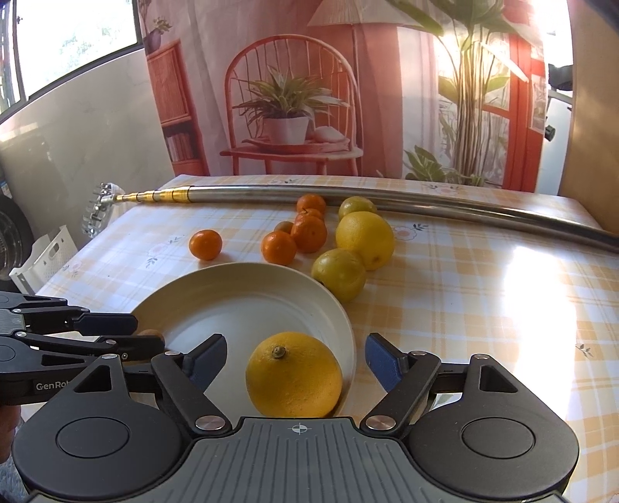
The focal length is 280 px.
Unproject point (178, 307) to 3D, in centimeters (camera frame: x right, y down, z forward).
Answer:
(-11.0, 3.4, 25.7)

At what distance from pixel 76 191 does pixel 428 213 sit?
57.75 inches

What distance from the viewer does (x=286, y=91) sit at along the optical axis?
0.697 m

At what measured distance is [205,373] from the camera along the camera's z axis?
10.3 cm

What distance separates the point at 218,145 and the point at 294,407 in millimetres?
951

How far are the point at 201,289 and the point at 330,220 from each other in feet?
0.610

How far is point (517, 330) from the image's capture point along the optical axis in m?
0.194

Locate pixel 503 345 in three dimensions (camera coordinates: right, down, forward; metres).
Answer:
(0.168, 0.060, 0.187)

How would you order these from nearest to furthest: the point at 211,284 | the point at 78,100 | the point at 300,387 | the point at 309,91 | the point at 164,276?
1. the point at 300,387
2. the point at 211,284
3. the point at 164,276
4. the point at 309,91
5. the point at 78,100

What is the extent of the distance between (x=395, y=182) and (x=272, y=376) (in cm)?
43.2

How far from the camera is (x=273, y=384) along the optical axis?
4.84 inches

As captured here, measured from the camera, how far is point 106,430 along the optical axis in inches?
1.87

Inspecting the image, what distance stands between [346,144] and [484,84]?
1.372ft

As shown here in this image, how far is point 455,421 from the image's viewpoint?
53 mm

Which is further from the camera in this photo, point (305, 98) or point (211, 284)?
point (305, 98)

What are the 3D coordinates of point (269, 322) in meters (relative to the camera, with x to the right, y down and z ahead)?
(-0.022, 0.042, 0.238)

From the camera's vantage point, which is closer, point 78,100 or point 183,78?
point 183,78

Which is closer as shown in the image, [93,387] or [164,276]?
[93,387]

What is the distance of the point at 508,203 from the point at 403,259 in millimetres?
263

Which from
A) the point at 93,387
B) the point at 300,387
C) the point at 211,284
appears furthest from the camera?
the point at 211,284

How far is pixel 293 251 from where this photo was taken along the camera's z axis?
0.966 ft

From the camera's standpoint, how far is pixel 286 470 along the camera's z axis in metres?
0.045

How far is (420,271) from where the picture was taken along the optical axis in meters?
0.275
